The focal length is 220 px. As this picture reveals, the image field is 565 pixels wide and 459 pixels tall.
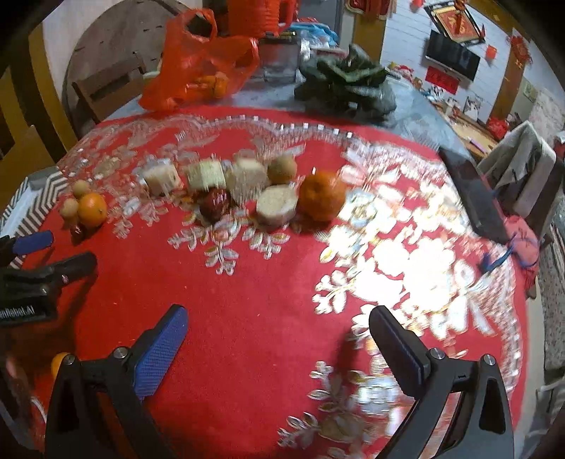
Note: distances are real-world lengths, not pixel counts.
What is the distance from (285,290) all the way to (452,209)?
198mm

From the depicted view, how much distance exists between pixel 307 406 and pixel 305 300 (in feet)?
0.215

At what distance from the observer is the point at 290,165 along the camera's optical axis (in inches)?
6.66

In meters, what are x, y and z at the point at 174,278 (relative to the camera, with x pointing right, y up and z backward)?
(-0.072, -0.024, -0.137)

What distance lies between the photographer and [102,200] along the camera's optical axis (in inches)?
6.14

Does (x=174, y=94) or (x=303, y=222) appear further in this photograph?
(x=174, y=94)

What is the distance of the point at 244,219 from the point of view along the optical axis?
0.537 feet

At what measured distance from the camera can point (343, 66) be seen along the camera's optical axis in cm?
24.0

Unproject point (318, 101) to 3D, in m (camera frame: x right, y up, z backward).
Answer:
(0.059, 0.213, -0.271)

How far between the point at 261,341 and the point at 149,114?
42.9 cm

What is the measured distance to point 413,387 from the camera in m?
0.057

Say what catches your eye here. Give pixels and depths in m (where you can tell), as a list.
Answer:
- red plastic bag (198, 67)
- longan (281, 170): 0.169 m
- red date (214, 203): 0.153 m

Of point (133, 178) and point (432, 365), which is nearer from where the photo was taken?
point (432, 365)

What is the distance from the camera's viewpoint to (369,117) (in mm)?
269

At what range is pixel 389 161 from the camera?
211 millimetres

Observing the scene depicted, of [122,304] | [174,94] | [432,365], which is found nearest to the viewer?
[432,365]

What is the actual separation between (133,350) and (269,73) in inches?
19.52

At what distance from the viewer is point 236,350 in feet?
0.371
